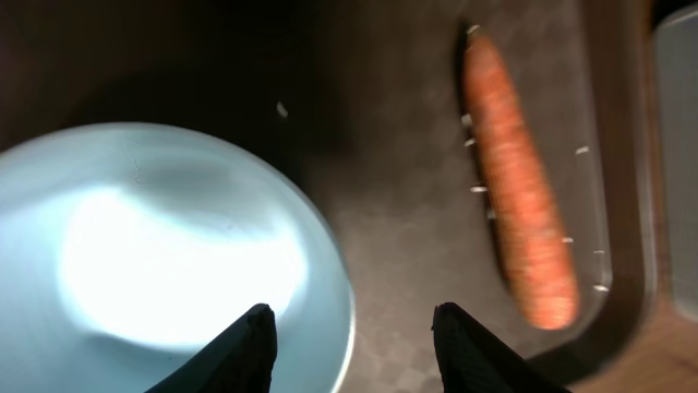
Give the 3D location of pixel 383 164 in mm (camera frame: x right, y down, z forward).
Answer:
(14, -14, 153)

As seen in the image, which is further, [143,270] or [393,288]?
[393,288]

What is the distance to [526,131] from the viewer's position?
141 mm

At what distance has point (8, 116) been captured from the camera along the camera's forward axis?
0.410ft

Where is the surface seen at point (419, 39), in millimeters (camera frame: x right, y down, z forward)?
(28, -65, 146)

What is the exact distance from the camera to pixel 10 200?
10.7cm

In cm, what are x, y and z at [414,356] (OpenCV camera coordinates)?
(3.1, 7.9, 17.5)

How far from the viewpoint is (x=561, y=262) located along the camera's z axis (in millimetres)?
147

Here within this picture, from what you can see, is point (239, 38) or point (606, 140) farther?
point (606, 140)

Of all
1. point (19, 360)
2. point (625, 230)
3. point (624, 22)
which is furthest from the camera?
point (625, 230)

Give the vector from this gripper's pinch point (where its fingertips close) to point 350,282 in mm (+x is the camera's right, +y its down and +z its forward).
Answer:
(0, 4, 64)

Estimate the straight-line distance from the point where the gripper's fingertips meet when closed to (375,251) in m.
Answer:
0.066

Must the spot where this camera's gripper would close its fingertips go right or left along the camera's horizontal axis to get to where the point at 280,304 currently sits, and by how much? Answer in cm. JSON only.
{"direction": "left", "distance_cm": 2.9}

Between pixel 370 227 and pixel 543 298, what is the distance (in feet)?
0.262

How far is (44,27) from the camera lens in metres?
0.122

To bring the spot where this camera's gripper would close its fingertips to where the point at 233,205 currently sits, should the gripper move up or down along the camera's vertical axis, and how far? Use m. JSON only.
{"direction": "up", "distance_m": 0.030}

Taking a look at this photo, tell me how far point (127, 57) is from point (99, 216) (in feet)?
0.194

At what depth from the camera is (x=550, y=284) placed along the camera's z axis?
0.148 metres

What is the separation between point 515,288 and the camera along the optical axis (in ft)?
0.521

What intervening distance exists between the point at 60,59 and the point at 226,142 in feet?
0.216

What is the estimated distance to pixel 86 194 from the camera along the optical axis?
4.79 inches

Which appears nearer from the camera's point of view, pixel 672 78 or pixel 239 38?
pixel 239 38

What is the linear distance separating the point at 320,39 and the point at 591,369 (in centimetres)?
20.7

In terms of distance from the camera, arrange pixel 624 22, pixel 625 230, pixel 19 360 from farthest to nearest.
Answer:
1. pixel 625 230
2. pixel 624 22
3. pixel 19 360

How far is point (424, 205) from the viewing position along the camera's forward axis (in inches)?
6.30

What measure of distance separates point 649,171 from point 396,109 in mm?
132

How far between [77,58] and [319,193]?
0.100m
